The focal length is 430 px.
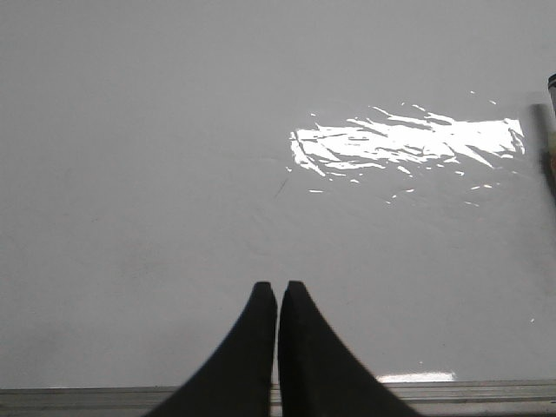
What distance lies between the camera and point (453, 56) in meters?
0.345

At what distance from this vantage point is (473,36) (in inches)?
13.83

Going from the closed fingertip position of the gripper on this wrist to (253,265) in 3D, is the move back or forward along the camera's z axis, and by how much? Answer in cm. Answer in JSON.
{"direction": "forward", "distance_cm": 17.2}

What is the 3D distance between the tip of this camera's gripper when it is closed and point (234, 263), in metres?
0.176

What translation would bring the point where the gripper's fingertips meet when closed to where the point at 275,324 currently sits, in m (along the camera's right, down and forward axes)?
(0.000, -0.004, -0.022)

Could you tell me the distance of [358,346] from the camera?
0.890 feet

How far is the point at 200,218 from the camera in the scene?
0.981ft

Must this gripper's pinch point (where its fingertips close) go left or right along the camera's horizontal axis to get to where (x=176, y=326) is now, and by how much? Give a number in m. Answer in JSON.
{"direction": "left", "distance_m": 0.065}

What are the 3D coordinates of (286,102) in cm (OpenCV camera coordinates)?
(0.6, -6.9, 33.1)

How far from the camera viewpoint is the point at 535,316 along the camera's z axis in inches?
10.80

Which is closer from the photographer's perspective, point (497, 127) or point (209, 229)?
point (209, 229)

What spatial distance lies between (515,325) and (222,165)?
22.0 centimetres

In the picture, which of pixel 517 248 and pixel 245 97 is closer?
pixel 517 248

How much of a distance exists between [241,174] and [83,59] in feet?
0.535

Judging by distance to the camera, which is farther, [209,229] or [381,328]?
[209,229]

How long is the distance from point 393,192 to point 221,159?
0.412 ft

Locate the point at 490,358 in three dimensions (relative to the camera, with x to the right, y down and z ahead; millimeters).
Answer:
(131, 103, 267)

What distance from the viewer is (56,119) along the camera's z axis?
12.90 inches

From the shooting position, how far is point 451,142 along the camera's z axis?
317 mm

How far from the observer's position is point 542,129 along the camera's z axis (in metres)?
0.320

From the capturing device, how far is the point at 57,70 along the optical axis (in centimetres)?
34.3

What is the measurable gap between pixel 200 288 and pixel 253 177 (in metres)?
0.085

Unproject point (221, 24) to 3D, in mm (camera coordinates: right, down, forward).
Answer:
(-47, -138, 356)

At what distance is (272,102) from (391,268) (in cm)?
15.1

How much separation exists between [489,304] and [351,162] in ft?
0.426
